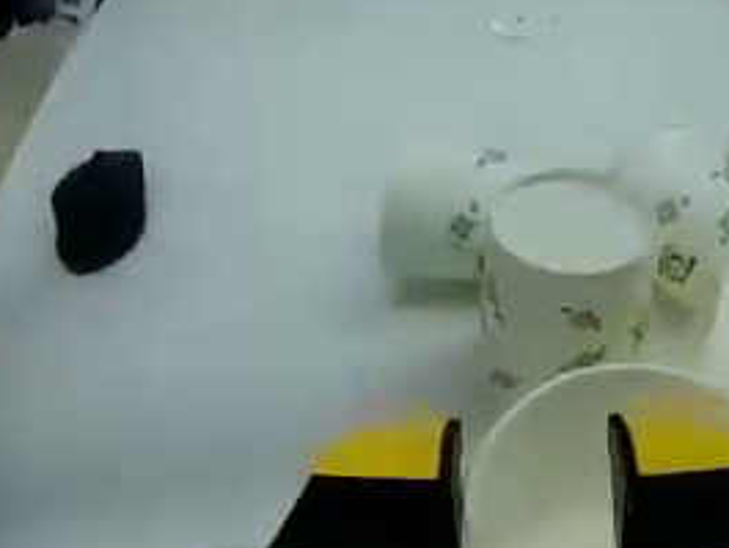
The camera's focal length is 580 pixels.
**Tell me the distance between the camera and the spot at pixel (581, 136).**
Somewhere near 34.9 cm.

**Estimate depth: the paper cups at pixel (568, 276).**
Around 15.7 cm.

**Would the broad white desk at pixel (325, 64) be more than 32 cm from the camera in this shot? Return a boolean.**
True

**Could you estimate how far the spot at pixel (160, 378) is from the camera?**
26.0 cm, roughly.

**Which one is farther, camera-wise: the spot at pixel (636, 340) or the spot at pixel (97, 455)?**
That's the spot at pixel (97, 455).

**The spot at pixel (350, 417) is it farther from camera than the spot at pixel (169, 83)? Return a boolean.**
False

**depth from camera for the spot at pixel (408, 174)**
Estimated at 23.4 cm.

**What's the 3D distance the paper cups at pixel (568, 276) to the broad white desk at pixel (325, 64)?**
37.3 cm

